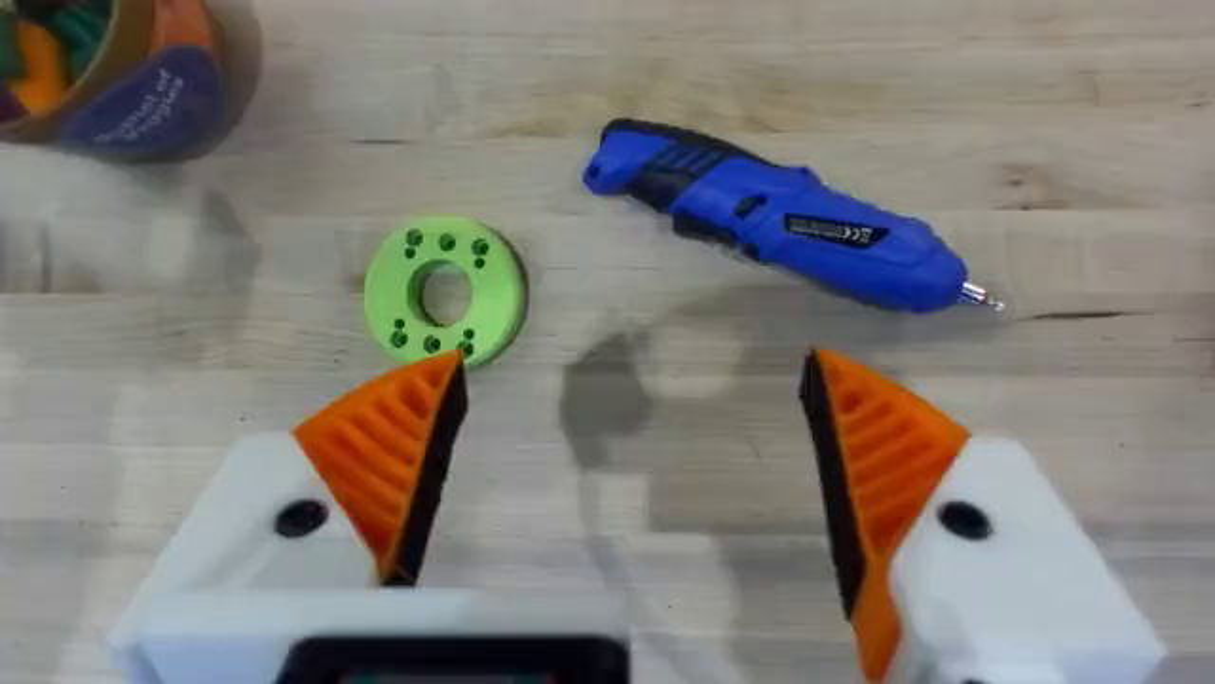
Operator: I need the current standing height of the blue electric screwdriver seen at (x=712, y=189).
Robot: 1.8 in
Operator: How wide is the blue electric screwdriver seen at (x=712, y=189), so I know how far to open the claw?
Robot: 1.9 in
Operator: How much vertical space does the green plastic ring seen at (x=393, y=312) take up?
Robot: 0.8 in
